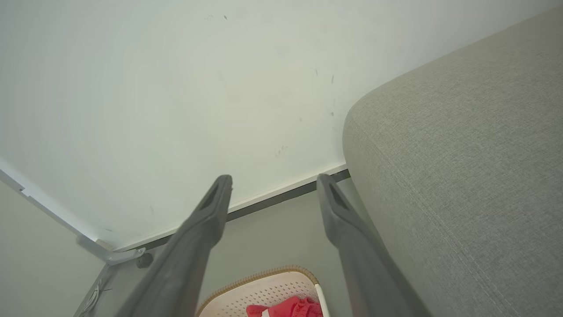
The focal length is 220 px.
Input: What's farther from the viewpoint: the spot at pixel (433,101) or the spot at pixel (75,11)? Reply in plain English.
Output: The spot at pixel (75,11) is more distant.
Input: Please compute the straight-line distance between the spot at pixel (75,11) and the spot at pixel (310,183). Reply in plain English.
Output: That's roughly 75.8 cm.
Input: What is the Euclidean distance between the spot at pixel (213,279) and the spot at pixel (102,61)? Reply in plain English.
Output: Best guess: 69.6 cm.
